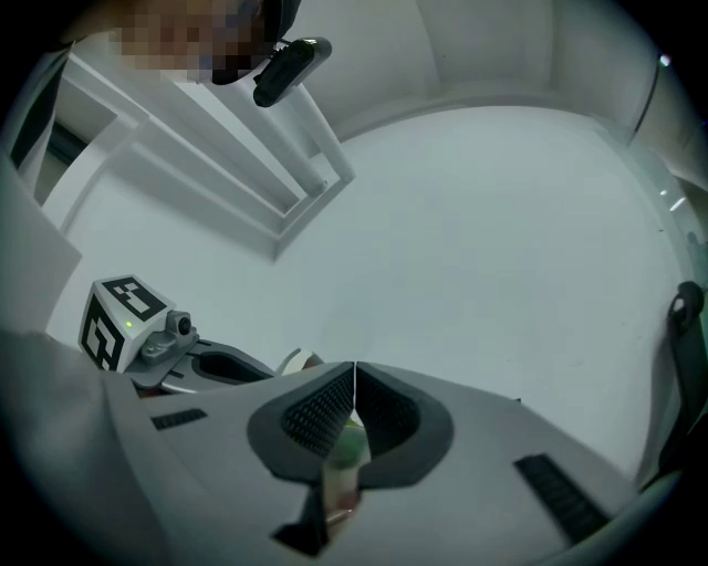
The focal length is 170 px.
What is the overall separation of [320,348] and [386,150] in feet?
3.277

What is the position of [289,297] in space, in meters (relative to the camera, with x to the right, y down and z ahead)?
(-0.287, 0.085, 0.706)

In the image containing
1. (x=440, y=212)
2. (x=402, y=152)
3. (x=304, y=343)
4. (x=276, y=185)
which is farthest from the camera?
(x=276, y=185)

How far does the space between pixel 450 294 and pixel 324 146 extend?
77.0 centimetres

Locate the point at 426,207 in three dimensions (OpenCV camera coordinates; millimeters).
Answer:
(268, -265, 559)

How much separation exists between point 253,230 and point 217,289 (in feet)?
1.142

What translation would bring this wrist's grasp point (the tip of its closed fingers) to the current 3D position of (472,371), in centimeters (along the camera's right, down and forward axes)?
(32.8, 19.9, 25.1)

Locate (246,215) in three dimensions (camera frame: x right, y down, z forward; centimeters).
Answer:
(-54.0, -32.0, 71.7)

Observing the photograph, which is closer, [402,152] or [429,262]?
[429,262]

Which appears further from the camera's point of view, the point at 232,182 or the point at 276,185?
the point at 276,185

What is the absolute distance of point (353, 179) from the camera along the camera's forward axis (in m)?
0.772

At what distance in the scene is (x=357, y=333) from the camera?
20.87 inches

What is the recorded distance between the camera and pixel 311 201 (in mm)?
857

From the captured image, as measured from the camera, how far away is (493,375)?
329 millimetres

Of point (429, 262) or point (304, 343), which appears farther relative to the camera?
point (304, 343)

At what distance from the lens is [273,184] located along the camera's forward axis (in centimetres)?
79.2

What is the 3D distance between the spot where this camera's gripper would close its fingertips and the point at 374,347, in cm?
42.5

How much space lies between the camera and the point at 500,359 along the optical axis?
33.4 centimetres

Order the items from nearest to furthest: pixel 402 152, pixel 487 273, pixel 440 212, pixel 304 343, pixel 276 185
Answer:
pixel 487 273, pixel 440 212, pixel 304 343, pixel 402 152, pixel 276 185

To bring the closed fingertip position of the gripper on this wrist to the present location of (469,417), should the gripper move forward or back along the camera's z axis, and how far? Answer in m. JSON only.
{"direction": "back", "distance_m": 0.063}

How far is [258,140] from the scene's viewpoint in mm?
588

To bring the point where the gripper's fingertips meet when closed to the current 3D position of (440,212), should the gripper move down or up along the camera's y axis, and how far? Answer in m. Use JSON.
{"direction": "up", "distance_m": 0.288}

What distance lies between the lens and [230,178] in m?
0.634

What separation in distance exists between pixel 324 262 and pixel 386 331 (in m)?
0.369

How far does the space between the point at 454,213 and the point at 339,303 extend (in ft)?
1.702

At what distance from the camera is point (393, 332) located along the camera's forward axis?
0.485 metres

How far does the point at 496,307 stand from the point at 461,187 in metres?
0.451
